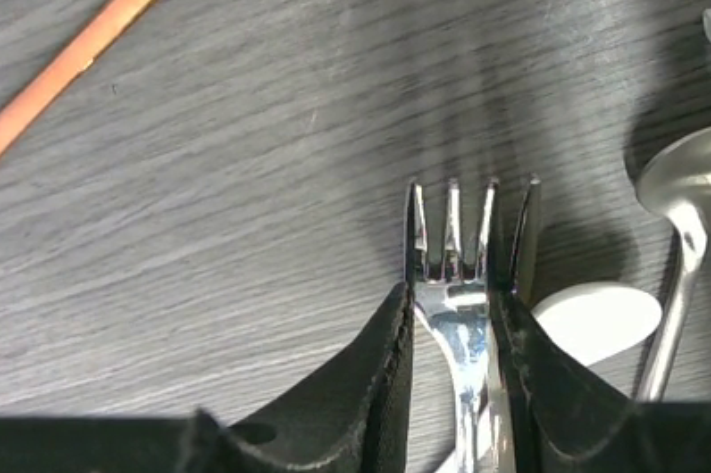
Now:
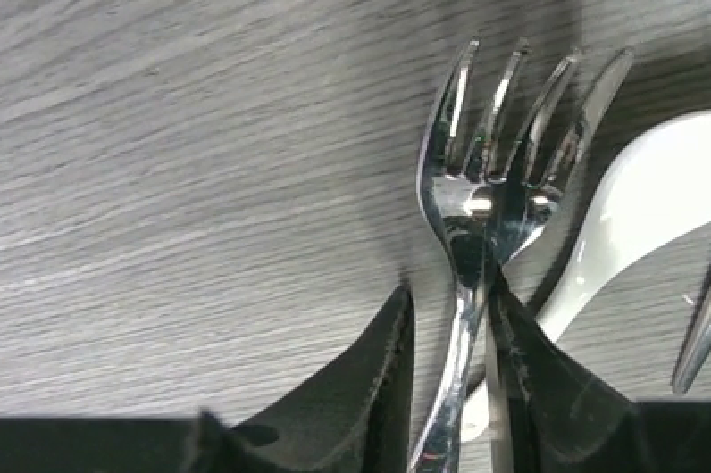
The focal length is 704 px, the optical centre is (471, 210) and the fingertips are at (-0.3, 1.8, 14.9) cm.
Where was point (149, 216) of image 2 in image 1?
[173, 364]
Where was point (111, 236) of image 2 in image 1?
[141, 380]
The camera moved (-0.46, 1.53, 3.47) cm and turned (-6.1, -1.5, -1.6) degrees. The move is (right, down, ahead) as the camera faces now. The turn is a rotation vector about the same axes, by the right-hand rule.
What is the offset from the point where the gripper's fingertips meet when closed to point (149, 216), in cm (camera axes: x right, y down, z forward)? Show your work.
Match in image 1: (173, 364)
Lens distortion: small
Corrected for the turn = (173, 364) rotated by (6.1, 1.5, 1.6) degrees = (196, 278)
Shift in y = 278 - 216 = 62 px
Pixels from centre = 278 - 210 = 68 px
Depth = (focal length * move down - pixels from centre * move ahead) / shift = (704 * 1.53 - 68 * 3.47) / 62 = (1077.12 - 235.96) / 62 = 841.16 / 62 = 13.6 cm
Right of the camera = (x - centre x) * depth / focal length = (149 - 471) * 13.6 / 704 = -6.2 cm
Down from the camera = (y - centre y) * depth / focal length = (216 - 210) * 13.6 / 704 = 0.1 cm
Offset = (right, down, depth) - fingertips = (-6.2, 0.1, 13.6) - (-0.3, 1.8, 14.9) = (-5.9, -1.7, -1.3) cm
Is that point where the fingertips would close? no
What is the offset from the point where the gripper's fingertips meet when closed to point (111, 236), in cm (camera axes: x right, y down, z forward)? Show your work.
Match in image 1: (141, 380)
Lens distortion: small
Corrected for the turn = (141, 380) rotated by (6.1, 1.5, 1.6) degrees = (166, 292)
Shift in y = 292 - 236 = 56 px
Pixels from centre = 292 - 210 = 82 px
Depth = (focal length * move down - pixels from centre * move ahead) / shift = (704 * 1.53 - 82 * 3.47) / 56 = (1077.12 - 284.54) / 56 = 792.58 / 56 = 14.2 cm
Right of the camera = (x - centre x) * depth / focal length = (111 - 471) * 14.2 / 704 = -7.3 cm
Down from the camera = (y - centre y) * depth / focal length = (236 - 210) * 14.2 / 704 = 0.5 cm
Offset = (right, down, depth) - fingertips = (-7.3, 0.5, 14.2) - (-0.3, 1.8, 14.9) = (-7.0, -1.3, -0.7) cm
Is that point where the fingertips would close? no
